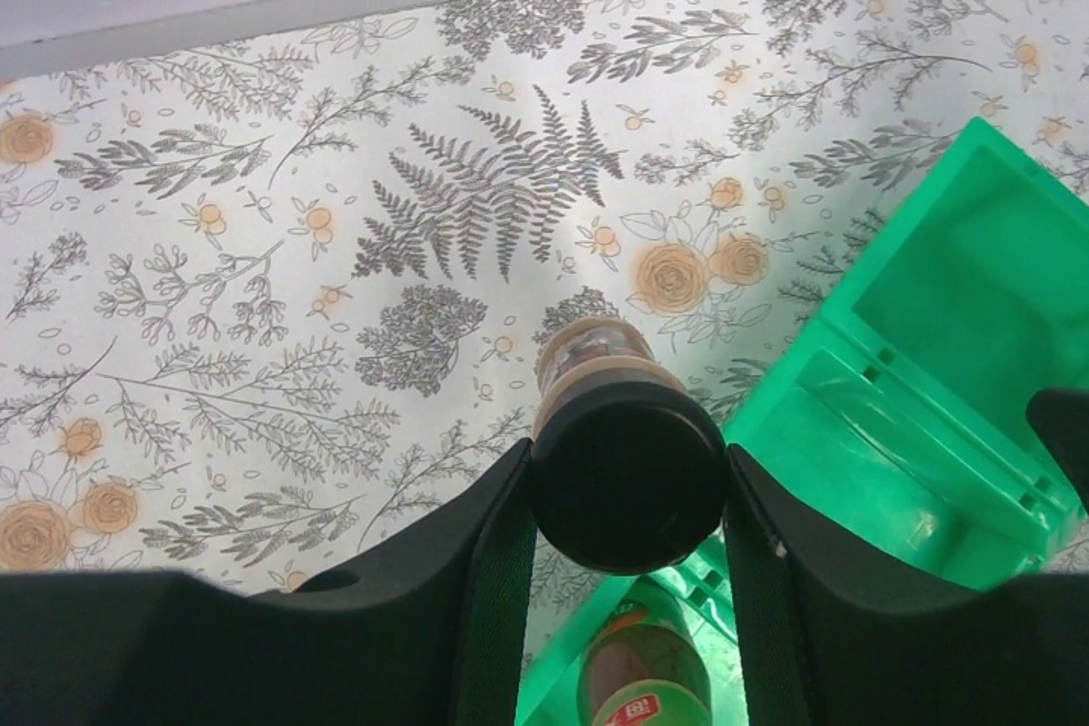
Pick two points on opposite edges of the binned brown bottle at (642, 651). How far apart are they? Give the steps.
Actual size ≈ 4.3 cm
Opposite edges: (587, 651), (696, 651)
Apparent size = 696 - 587 = 109 px
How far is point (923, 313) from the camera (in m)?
0.364
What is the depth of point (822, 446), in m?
0.356
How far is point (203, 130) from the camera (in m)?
0.350
